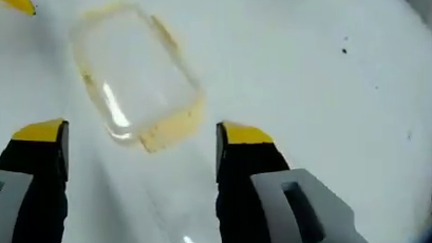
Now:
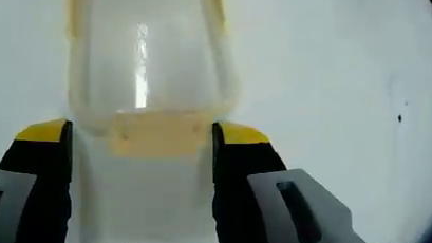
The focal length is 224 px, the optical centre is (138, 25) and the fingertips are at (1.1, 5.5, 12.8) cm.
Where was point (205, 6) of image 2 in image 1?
[164, 44]
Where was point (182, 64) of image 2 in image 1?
[164, 84]
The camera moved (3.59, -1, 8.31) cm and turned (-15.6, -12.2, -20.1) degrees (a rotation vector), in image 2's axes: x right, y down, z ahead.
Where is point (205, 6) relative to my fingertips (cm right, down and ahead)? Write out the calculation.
Same point in image 1: (164, 44)
Lens distortion: too large to triangulate
Depth ≈ 17.4 cm
Right of the camera ≈ 5.4 cm
Down from the camera ≈ -1.5 cm
From the fingertips = (right, down, depth) - fingertips = (5.4, -1.5, 17.4) - (1.1, 5.5, 12.8) = (4.3, -7.0, 4.6) cm
Between the fingers? no
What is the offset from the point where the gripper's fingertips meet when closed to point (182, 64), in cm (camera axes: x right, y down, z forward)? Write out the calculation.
Same point in image 1: (164, 84)
Lens distortion: too large to triangulate
Depth ≈ 15.1 cm
Right of the camera ≈ 3.0 cm
Down from the camera ≈ 2.8 cm
From the fingertips = (right, down, depth) - fingertips = (3.0, 2.8, 15.1) - (1.1, 5.5, 12.8) = (1.9, -2.7, 2.3) cm
Between the fingers? no
